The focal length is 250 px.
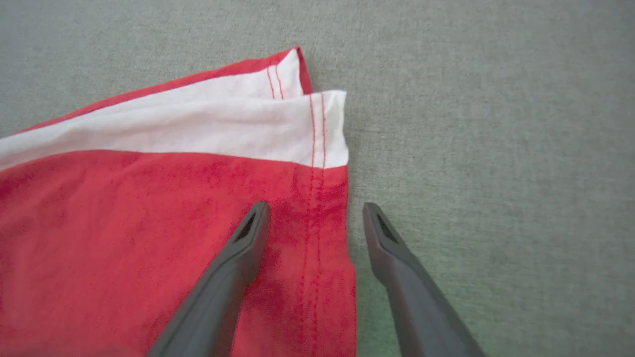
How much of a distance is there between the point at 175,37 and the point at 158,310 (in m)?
0.167

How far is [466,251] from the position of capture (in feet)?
0.342

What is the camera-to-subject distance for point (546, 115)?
0.396ft

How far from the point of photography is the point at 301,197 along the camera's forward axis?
4.40 inches

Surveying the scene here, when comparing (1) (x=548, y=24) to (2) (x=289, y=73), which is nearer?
(2) (x=289, y=73)

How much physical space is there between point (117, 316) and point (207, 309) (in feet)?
0.234

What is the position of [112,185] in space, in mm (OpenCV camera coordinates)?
(-102, 3, 121)

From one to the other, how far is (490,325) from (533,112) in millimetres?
106

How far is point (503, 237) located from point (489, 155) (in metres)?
0.039

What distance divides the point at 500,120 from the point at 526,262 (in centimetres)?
6.9

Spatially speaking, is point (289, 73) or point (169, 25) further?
point (169, 25)

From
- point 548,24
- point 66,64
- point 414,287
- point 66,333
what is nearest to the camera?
point 414,287

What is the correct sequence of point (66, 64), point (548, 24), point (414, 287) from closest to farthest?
1. point (414, 287)
2. point (548, 24)
3. point (66, 64)

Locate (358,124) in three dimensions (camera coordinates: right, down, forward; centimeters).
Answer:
(2.3, -2.8, 12.7)

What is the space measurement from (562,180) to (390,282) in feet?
0.334

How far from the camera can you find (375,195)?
0.377ft

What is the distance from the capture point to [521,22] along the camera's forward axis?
0.480 feet

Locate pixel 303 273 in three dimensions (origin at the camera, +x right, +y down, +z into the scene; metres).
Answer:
(-0.005, 0.039, 0.100)

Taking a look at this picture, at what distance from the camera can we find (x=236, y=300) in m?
0.072

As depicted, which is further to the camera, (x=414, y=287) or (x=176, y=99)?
(x=176, y=99)

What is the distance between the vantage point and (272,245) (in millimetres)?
105

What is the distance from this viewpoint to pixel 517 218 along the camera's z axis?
0.106m

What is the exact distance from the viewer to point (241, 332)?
9.5cm
